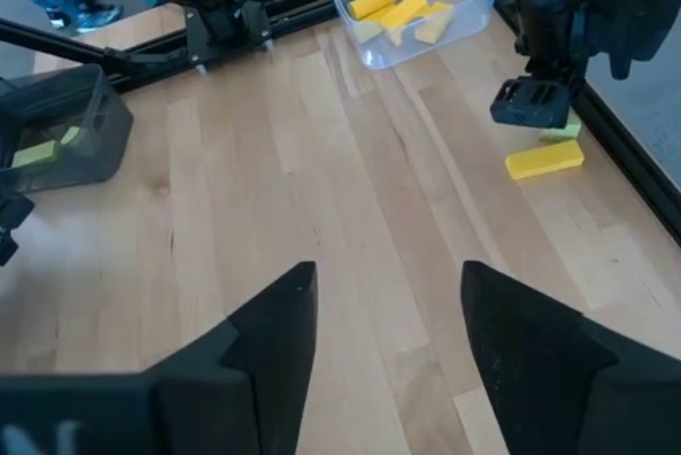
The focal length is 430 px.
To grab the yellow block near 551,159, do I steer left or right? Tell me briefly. To line up with the yellow block near 551,159, the gripper must shift right.
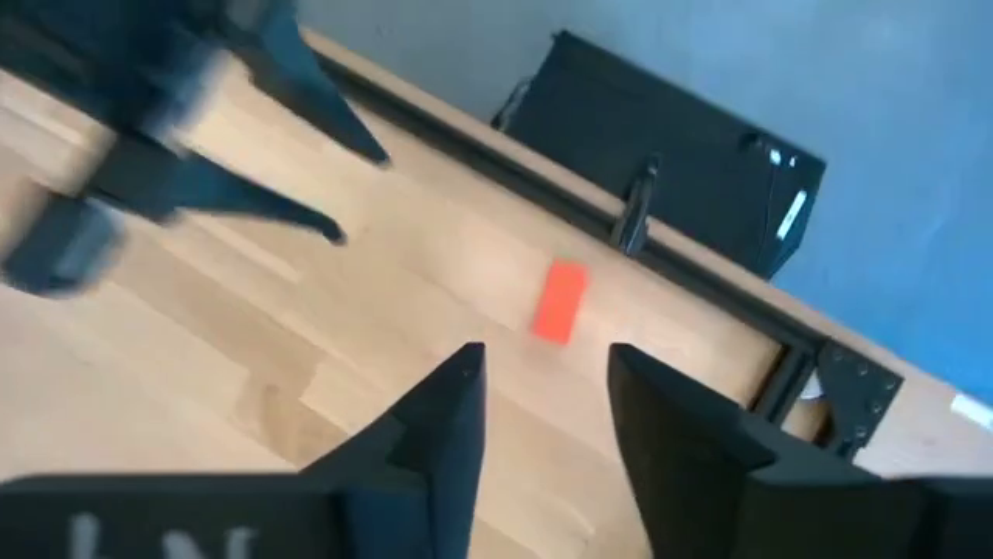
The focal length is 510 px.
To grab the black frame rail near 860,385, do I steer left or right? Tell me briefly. To line up with the black frame rail near 860,385, the gripper must shift right.
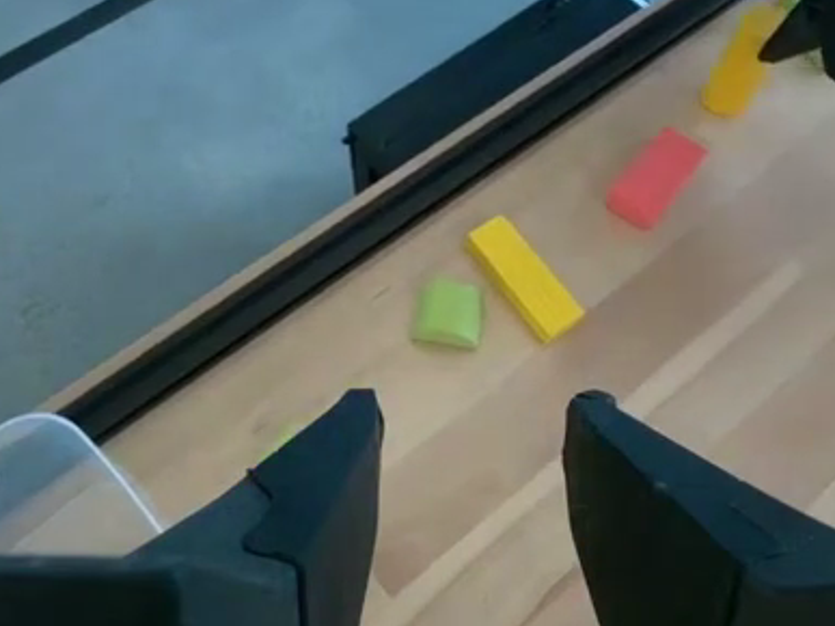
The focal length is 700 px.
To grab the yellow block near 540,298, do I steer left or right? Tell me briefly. To line up with the yellow block near 540,298, the gripper must shift right.
